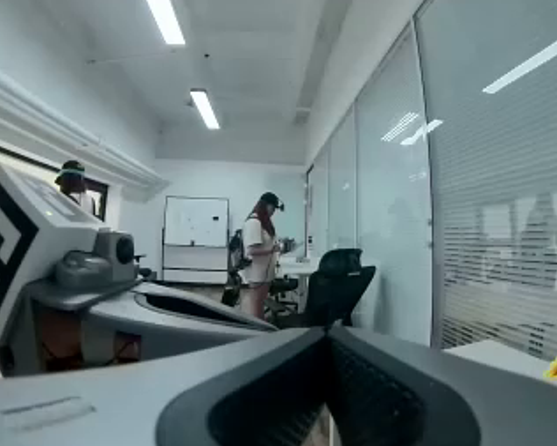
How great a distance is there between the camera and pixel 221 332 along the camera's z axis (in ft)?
0.41

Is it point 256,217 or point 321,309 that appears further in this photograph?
point 256,217

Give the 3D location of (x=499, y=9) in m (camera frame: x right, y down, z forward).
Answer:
(0.743, -0.744, 0.552)

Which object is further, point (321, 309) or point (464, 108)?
point (321, 309)

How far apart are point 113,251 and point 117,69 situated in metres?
4.70

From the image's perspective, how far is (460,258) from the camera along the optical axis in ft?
2.94

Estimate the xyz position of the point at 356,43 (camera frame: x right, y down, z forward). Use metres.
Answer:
(0.704, -1.730, 2.139)

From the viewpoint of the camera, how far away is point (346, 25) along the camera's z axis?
244.4 cm

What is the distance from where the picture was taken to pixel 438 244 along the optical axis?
1.04 meters

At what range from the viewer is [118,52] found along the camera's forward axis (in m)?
3.07

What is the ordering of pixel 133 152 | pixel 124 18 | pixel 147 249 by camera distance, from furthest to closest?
pixel 147 249, pixel 133 152, pixel 124 18

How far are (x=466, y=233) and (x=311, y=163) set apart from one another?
3927mm

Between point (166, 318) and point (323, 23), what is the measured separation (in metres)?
3.50

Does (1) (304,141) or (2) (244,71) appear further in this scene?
(1) (304,141)

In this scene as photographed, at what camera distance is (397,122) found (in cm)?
141.3

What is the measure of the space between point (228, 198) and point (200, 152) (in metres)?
1.10

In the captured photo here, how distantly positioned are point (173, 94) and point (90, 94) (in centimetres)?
143.6

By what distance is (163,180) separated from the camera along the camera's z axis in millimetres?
5000

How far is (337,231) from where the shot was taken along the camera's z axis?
282.9 cm

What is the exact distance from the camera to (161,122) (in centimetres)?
521.2

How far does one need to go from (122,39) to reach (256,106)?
8.136ft

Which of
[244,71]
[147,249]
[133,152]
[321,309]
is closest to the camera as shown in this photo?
[321,309]

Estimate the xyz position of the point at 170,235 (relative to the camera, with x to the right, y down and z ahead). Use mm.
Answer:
(-2109, 256, 5158)
